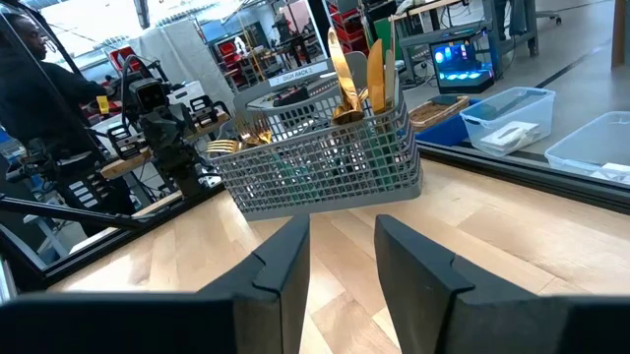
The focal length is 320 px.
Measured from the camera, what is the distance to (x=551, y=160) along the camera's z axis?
1.402 meters

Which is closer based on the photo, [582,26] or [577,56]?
[577,56]

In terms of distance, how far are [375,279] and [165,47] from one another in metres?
2.305

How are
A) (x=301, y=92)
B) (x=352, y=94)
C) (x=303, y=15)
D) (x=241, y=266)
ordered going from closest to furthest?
(x=241, y=266) → (x=352, y=94) → (x=301, y=92) → (x=303, y=15)

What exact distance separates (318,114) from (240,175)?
0.157 meters

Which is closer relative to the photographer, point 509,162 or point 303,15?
point 509,162

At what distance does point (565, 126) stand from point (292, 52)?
139.90 inches

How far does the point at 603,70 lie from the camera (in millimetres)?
2773

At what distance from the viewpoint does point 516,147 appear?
6.832ft

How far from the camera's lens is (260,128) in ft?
1.756

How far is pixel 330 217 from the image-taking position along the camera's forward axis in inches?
18.70

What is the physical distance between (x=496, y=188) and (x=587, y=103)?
9.168 ft

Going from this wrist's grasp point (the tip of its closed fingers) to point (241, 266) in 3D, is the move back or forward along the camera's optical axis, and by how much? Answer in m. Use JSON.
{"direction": "back", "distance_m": 0.041}

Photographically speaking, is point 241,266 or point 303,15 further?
point 303,15

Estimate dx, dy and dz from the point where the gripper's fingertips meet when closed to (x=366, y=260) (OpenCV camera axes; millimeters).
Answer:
(51, 79, 259)

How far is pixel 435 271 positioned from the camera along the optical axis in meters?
0.065

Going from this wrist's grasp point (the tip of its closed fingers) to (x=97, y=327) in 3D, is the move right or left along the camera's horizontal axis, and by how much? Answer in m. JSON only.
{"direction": "left", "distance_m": 0.034}

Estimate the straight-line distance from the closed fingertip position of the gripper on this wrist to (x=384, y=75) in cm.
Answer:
28.8

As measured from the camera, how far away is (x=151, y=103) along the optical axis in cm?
56.3

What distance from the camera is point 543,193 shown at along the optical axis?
1.149 ft

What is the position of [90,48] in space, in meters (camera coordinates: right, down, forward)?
(-2.431, -1.386, 3.450)

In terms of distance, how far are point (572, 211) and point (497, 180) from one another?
94mm

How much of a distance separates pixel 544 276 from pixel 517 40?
4.263 m

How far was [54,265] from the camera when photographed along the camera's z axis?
71.5 cm

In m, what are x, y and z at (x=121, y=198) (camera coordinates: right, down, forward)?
(-1.245, 0.146, 2.066)

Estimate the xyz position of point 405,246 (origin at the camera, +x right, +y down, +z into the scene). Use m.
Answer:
(0.023, 0.017, 0.079)

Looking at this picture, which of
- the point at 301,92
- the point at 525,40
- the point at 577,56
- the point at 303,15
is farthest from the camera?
the point at 303,15
